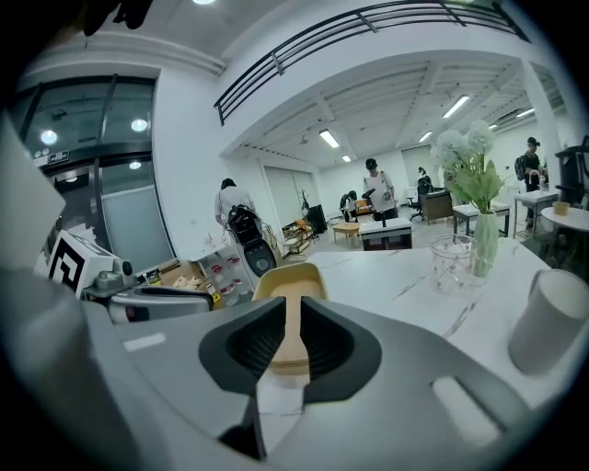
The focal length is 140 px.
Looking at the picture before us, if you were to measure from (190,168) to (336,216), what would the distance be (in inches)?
210.10

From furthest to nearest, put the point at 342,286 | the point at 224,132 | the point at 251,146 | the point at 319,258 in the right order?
the point at 251,146, the point at 224,132, the point at 319,258, the point at 342,286

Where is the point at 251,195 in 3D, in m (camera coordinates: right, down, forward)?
(-0.962, -0.740, 2.982)

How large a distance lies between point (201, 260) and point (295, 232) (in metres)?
2.589

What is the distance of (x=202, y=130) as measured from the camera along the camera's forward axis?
81.03 inches

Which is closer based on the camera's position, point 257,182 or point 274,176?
point 257,182

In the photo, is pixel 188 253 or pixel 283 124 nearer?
pixel 188 253

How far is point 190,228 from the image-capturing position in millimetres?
1823

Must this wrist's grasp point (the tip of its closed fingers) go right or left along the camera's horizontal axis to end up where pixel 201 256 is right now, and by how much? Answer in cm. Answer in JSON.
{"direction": "left", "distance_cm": 116.7}

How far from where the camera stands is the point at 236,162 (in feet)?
8.972

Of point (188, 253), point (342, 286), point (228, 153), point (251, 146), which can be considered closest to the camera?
point (342, 286)

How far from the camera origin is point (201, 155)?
2.060 m

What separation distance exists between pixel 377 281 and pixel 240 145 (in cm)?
352.3

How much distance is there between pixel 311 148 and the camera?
400.6 cm

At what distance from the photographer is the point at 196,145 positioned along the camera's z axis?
1980mm

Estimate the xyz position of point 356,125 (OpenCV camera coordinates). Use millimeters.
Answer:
(1580, -2643, 2917)

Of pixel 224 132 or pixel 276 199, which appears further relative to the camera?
pixel 276 199

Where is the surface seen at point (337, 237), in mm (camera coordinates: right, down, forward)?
(1293, 279, 4141)

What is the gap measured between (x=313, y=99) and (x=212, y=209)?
240.0cm

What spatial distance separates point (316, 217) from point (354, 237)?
1.775 m

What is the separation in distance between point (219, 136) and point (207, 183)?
40.82 inches

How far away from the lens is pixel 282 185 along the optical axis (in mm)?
4355

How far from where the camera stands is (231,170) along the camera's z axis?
2.603 meters

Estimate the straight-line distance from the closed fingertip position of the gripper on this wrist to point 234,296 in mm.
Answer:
1936

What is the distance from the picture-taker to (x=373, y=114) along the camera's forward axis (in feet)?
7.935

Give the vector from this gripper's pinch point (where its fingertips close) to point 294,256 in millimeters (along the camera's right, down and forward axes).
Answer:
(8, 641, 3354)

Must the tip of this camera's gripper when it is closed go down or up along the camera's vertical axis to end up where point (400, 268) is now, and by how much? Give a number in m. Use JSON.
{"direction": "down", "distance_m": 0.047}
